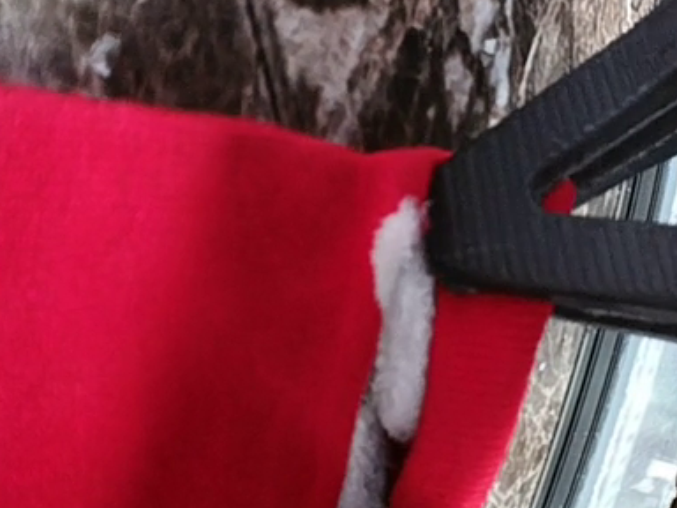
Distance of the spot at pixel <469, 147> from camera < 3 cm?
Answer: Nope
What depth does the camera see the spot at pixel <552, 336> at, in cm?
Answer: That's 14.1 cm.
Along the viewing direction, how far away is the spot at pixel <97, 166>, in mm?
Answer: The camera is 42 mm from the spot at pixel <97, 166>.
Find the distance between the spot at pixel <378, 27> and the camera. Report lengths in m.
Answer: That's 0.071 m.
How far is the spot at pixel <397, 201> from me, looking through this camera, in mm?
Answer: About 71 mm from the camera.
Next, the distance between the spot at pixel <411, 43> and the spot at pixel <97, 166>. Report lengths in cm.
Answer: Looks like 4.9 cm.
